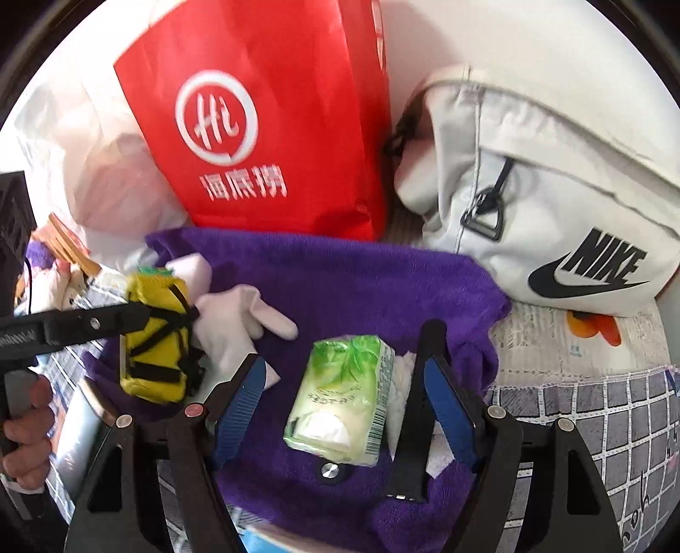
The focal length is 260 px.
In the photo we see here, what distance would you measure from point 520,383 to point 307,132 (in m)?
0.238

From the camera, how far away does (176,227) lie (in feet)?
0.887

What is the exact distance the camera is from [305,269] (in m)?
0.236

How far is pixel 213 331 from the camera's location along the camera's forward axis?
168 millimetres

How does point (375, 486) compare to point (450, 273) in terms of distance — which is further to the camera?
point (450, 273)

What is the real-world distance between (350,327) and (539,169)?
0.182 m

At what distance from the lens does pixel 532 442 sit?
5.6cm

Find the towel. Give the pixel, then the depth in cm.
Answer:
(361, 281), 22.2 cm

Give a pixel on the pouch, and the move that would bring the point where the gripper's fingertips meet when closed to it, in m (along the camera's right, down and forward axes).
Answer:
(155, 340), offset (-0.149, 0.003, 0.033)

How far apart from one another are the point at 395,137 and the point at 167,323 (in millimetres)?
252

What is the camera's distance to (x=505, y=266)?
175 millimetres

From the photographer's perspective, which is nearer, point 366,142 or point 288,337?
point 366,142

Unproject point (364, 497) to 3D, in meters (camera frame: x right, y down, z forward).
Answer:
(0.012, 0.131, 0.127)

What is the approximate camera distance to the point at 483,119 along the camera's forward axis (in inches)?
5.04

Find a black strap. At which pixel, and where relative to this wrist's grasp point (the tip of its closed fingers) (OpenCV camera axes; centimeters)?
[414,418], offset (4.2, 4.4, 1.6)

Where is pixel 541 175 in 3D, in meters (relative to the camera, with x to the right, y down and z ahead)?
(0.129, -0.075, 0.125)

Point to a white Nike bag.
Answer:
(553,213)

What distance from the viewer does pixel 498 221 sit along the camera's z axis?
6.27 inches

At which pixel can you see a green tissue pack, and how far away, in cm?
(340, 396), 13.7 cm

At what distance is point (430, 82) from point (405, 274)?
0.153 m

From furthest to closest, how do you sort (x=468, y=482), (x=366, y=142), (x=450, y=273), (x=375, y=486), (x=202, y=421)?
(x=450, y=273) → (x=366, y=142) → (x=375, y=486) → (x=468, y=482) → (x=202, y=421)

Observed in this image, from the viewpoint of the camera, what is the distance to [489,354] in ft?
0.477
